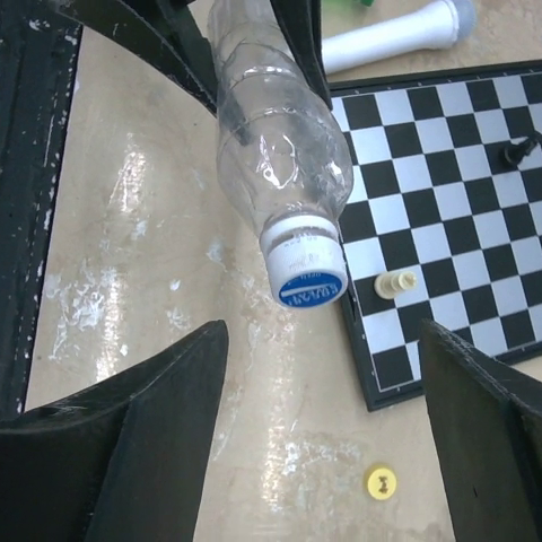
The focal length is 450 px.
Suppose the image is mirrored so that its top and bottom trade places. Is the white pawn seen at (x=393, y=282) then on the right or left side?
Right.

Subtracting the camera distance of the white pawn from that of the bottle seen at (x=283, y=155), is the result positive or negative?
Negative.

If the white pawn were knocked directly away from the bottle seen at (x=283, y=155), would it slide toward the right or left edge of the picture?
Right.

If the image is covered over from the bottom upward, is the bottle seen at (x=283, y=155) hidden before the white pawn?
No.

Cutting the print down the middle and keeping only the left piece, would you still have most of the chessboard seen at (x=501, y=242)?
No.

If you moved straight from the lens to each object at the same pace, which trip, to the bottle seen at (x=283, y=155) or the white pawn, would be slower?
The white pawn.

